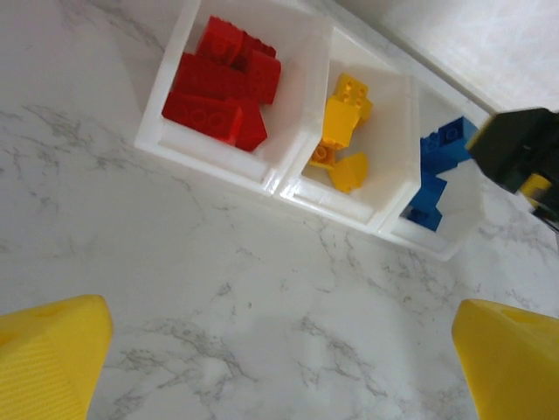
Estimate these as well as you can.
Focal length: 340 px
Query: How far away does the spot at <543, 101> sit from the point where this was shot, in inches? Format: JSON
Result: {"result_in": 25.1}
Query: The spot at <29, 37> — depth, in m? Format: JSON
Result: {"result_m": 0.262}
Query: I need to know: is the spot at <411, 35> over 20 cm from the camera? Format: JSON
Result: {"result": true}
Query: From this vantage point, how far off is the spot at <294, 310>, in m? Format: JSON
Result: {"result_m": 0.316}
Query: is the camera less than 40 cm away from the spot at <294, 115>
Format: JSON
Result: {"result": true}
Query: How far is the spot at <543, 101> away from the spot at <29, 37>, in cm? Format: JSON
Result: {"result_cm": 79.1}
